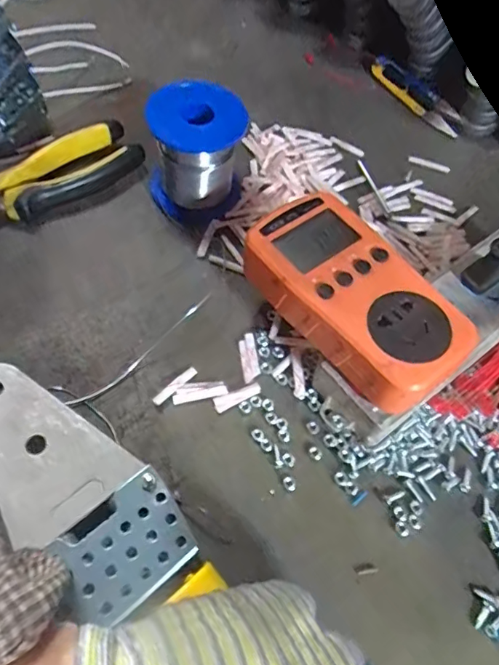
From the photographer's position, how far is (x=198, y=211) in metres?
0.353

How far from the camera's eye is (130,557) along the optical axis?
0.220 meters

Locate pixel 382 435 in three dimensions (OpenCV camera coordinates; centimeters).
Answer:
(7.4, 5.8, 28.9)

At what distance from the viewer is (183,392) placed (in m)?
0.293

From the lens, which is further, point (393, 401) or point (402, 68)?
point (402, 68)

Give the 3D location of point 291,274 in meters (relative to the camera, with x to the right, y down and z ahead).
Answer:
(0.021, -0.030, 0.266)

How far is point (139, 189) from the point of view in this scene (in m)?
0.358

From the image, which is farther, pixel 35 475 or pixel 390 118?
pixel 390 118

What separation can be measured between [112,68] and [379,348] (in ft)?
1.115

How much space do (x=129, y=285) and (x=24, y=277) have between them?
0.067 meters

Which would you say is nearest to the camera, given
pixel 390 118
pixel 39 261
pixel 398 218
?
pixel 39 261

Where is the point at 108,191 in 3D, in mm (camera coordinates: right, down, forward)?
(-99, -99, 361)

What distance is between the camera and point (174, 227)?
1.141 ft

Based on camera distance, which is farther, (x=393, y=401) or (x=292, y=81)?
(x=292, y=81)

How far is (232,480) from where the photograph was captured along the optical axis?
0.906 feet

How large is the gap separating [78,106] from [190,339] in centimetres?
22.2

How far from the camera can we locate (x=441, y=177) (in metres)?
0.397

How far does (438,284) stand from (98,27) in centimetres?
31.1

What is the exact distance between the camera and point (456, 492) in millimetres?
281

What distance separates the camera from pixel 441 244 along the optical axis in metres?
0.362

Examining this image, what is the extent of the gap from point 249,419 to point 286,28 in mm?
372

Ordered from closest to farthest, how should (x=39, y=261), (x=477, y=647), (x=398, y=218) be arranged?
(x=477, y=647) < (x=39, y=261) < (x=398, y=218)

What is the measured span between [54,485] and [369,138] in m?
0.339
